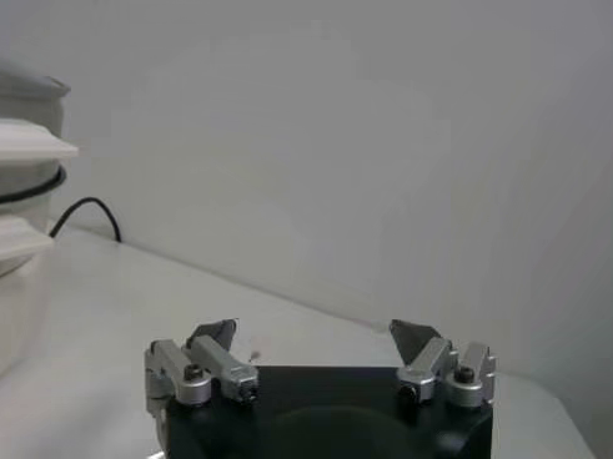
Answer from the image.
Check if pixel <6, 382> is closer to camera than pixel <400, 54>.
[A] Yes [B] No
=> A
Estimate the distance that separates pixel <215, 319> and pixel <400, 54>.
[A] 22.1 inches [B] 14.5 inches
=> B
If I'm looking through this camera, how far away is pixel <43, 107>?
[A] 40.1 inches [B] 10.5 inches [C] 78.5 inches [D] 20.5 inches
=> B
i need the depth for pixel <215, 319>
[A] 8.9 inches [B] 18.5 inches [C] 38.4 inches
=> B
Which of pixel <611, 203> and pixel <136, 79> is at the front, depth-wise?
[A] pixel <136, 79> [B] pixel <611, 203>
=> B
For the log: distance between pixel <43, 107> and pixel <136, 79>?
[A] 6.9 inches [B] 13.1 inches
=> B
